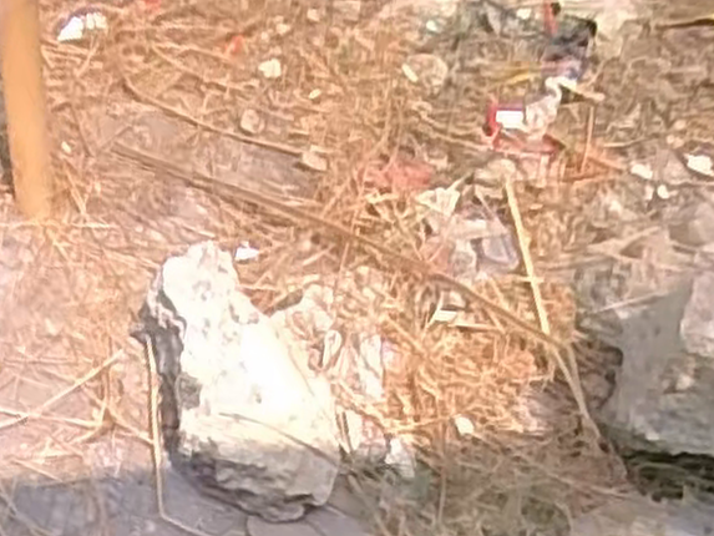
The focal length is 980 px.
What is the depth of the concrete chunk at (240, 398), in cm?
100.4
